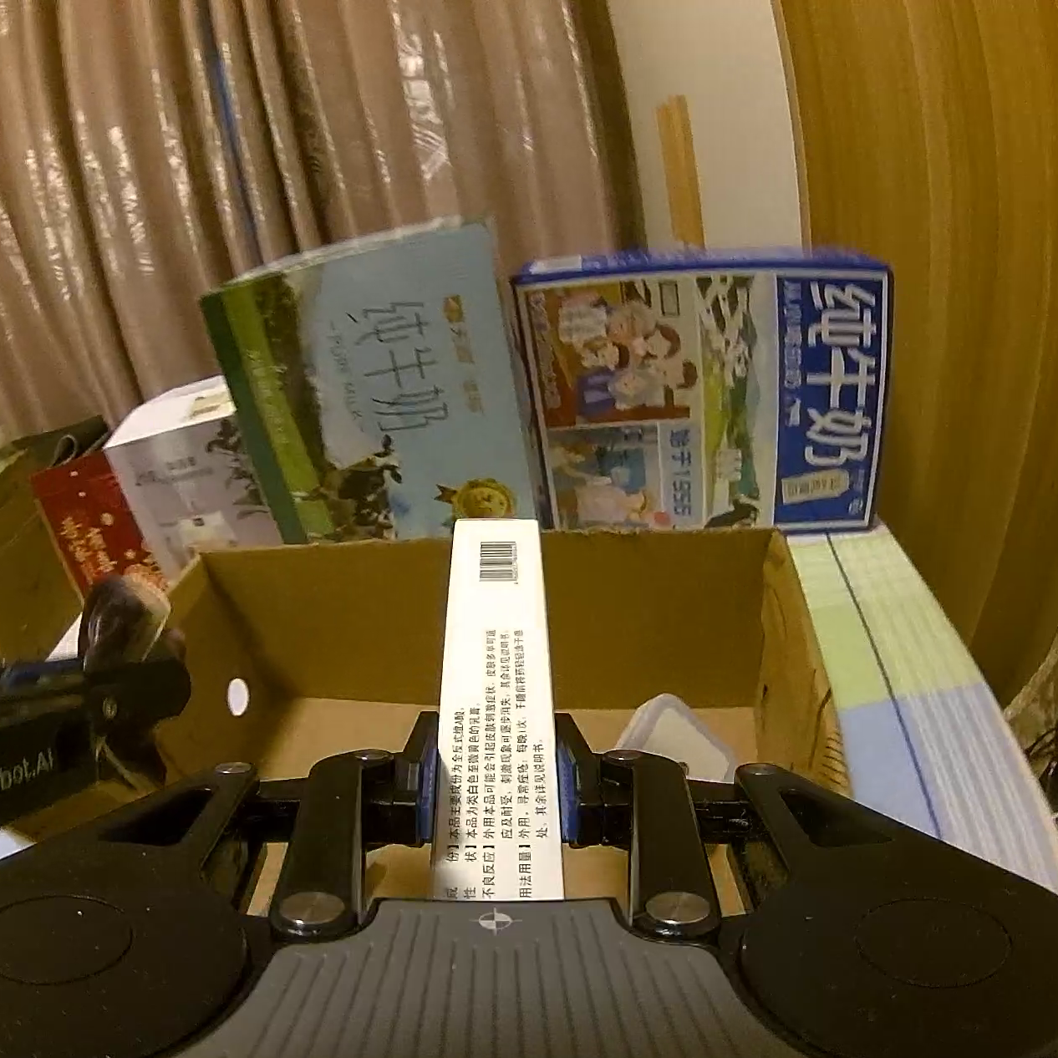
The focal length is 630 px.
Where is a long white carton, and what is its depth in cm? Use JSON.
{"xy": [496, 669], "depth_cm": 13.4}
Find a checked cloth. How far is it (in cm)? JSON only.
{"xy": [906, 636], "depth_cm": 35.5}
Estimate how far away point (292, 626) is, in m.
0.37
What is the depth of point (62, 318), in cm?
117.8
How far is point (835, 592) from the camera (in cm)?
40.3
